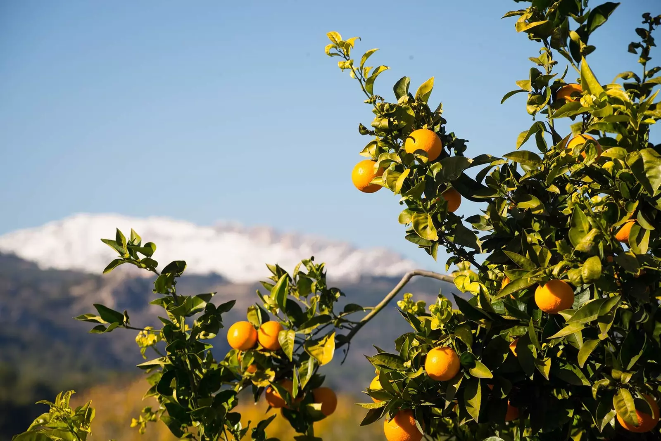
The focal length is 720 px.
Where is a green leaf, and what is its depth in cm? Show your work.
Location: (593, 310)
Opposite edges: (567, 323), (620, 297)
Span in pixels = sqrt((620 - 567)^2 + (323 - 297)^2) = 59 px
Actual span: about 10.5 cm
Distance = focal length * actual span / span in pixels = 720 * 10.5 / 59 = 128.1 cm
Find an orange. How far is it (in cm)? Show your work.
Location: (554, 296)
Opposite edges: (535, 299), (573, 293)
Span in pixels = sqrt((573 - 535)^2 + (299 - 293)^2) = 38 px
Actual span: about 7.2 cm
Distance = focal length * actual span / span in pixels = 720 * 7.2 / 38 = 136.4 cm
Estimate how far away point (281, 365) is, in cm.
191.0
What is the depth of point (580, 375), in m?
1.422
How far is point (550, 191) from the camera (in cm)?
155.2
